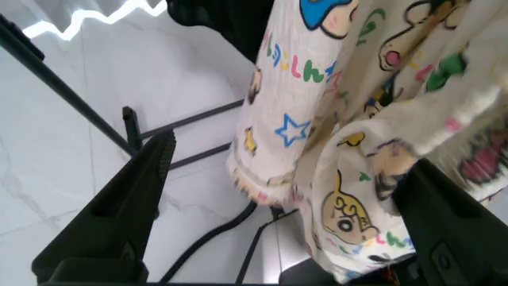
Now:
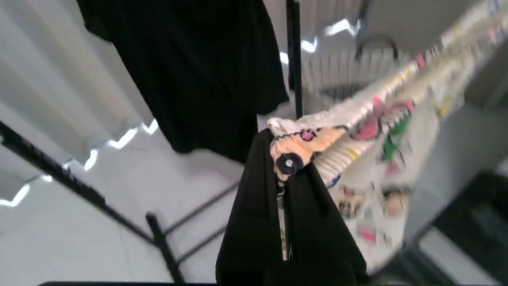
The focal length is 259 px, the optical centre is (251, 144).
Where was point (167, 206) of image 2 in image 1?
[152, 105]
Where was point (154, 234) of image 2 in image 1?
[128, 136]
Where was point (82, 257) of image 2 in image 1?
[37, 140]
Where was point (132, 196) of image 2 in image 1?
[113, 84]
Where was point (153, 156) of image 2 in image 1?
[148, 41]
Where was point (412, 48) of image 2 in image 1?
out of view
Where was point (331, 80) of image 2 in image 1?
out of view
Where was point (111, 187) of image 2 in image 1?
[88, 66]
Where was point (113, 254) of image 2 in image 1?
[75, 146]
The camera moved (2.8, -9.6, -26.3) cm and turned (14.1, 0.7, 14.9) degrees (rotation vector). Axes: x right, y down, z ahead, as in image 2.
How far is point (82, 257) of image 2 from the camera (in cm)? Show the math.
In image 1: (37, 140)
Lens distortion: small
Without the rotation = (37, 140) rotated by (-14.1, -0.7, -14.9) degrees = (35, 265)
Shift in x = 35 - 82 = -47 px
Pixels from centre = 35 - 251 = -216 px
Depth = (focal length × move right - pixels from centre × move ahead) / shift = (259 × 2.8 - (-216) × (-26.3)) / (-47) = (725.2 - 5680.8) / (-47) = -4955.6 / (-47) = 105.4 cm
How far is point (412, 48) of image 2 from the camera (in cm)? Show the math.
In image 1: out of view, so can't triangulate
Depth ≈ 146.4 cm
